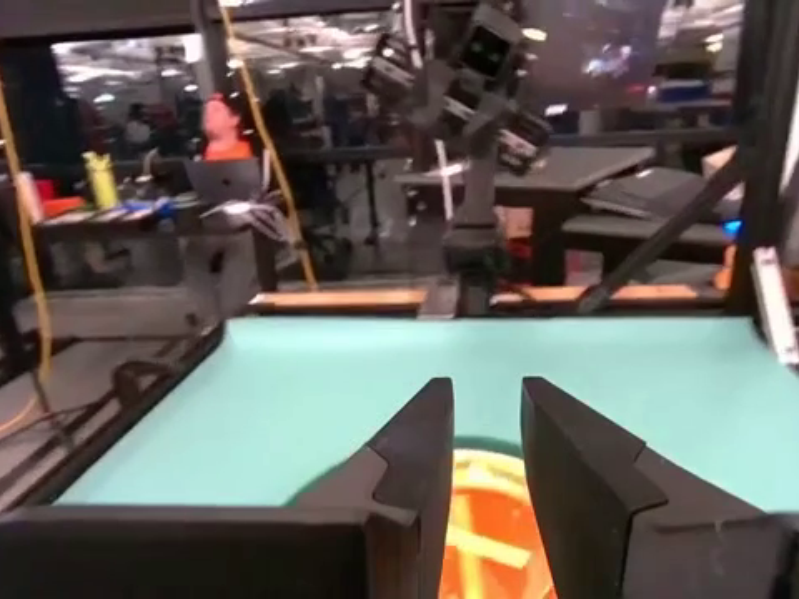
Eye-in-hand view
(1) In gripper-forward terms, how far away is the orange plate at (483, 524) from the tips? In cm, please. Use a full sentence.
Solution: The fingertips would come level with the orange plate at (483, 524) after a forward move of 20.9 cm.
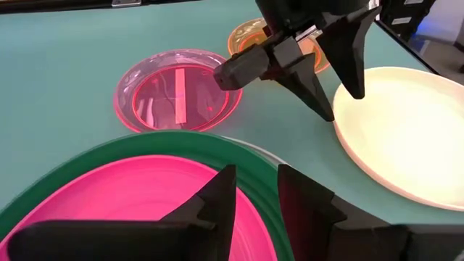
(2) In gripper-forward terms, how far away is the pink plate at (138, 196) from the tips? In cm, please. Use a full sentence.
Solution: The fingertips would come level with the pink plate at (138, 196) after a forward move of 6.3 cm.
